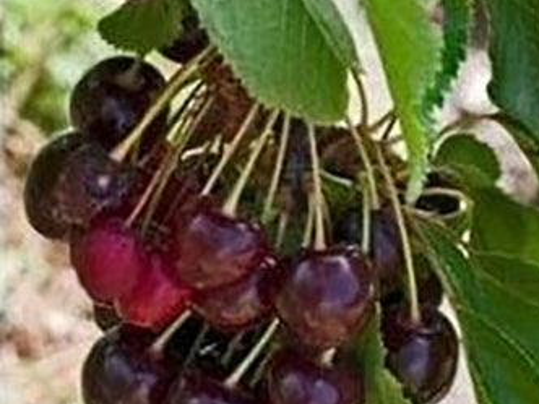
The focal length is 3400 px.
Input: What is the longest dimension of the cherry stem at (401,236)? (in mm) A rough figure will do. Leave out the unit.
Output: 40
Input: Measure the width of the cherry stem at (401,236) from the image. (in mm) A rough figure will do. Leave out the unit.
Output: 2
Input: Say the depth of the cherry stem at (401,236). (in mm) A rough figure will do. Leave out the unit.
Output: 727
